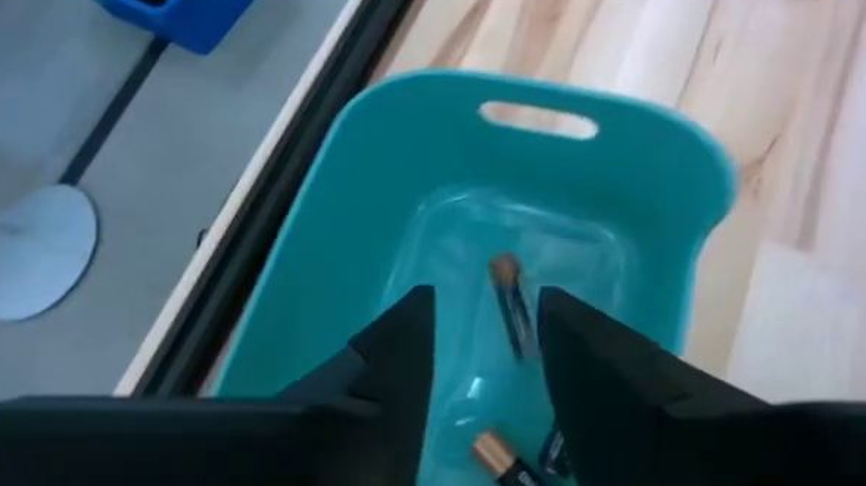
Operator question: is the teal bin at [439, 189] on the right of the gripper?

No.

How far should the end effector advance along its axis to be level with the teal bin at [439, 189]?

0.142 m along the approach axis.

